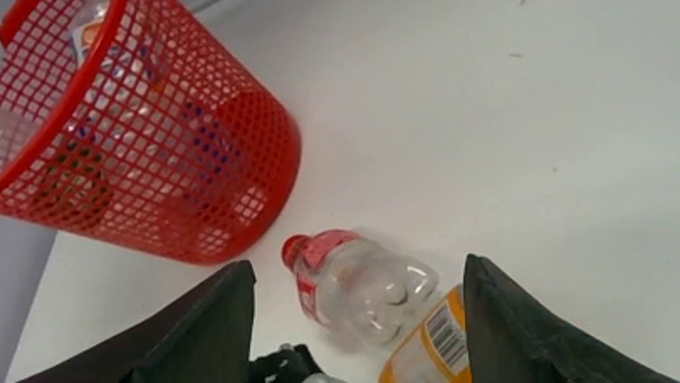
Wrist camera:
[INFO] the orange bottle left-right relation to gripper: right
